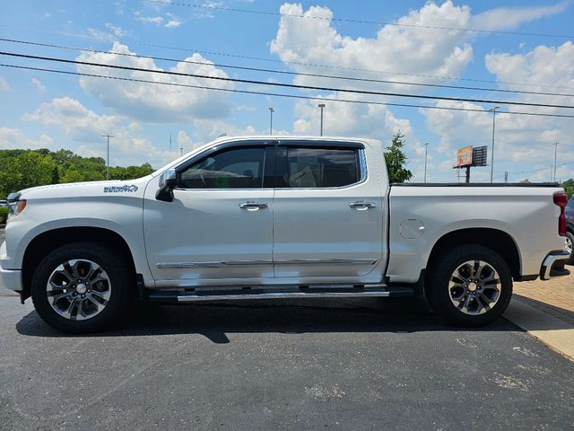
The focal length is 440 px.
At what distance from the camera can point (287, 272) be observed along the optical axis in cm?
455

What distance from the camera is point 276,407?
3.01 metres

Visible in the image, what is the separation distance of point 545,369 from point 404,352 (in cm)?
116

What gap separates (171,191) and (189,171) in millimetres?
310

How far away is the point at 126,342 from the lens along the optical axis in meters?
4.20

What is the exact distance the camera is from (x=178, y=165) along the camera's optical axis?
177 inches

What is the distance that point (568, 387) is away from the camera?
339 cm

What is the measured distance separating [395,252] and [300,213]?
1086mm

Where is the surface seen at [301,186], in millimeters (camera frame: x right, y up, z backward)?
(155, 305, -4598)

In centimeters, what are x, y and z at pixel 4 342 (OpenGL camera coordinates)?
(-269, -120, -417)

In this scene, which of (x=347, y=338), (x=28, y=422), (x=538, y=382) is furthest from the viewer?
(x=347, y=338)

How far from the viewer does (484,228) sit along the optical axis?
4703mm

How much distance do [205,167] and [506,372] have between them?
3.33 m

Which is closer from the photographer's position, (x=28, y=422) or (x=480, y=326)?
(x=28, y=422)

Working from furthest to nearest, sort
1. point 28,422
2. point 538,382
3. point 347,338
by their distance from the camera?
point 347,338, point 538,382, point 28,422

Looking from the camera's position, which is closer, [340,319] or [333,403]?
[333,403]

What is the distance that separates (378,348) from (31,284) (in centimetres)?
342

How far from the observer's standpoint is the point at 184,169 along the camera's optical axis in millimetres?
4496

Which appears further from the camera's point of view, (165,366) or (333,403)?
(165,366)

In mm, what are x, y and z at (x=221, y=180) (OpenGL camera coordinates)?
(-681, 357, -4543)

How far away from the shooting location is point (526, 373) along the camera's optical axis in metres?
3.61

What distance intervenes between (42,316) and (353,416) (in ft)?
10.6

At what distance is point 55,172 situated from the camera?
76.9 meters
